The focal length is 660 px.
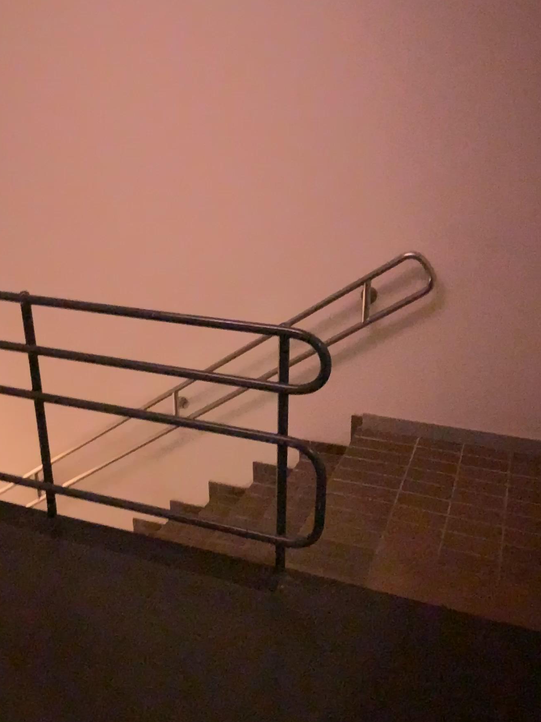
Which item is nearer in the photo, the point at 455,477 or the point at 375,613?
the point at 375,613

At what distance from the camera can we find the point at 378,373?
3.17 meters

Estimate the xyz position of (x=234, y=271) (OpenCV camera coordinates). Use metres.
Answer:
(-0.18, -0.44, 3.25)

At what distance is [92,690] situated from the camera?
1785mm

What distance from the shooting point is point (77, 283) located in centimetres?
361

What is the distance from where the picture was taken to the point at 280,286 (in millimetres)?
3182

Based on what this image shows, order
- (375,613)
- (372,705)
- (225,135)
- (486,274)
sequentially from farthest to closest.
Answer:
(225,135), (486,274), (375,613), (372,705)

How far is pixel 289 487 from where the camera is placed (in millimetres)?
2107

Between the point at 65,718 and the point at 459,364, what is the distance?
210cm

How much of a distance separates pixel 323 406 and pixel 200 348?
74 centimetres

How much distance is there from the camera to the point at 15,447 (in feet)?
13.4

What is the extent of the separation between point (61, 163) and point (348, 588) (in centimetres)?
251

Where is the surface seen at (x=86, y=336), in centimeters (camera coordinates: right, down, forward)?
(-100, -13, 356)

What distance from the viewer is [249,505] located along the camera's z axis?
328 centimetres

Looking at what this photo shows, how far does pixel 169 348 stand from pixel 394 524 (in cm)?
163

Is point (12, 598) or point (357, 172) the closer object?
point (12, 598)

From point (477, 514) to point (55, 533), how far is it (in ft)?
5.32

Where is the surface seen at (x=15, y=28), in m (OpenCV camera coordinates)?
(-1.24, -1.62, 3.20)

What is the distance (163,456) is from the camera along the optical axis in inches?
151

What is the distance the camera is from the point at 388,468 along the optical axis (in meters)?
2.93

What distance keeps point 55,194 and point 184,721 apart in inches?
105

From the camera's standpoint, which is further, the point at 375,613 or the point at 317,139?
the point at 317,139

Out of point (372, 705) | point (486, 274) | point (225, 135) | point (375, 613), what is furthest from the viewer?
point (225, 135)
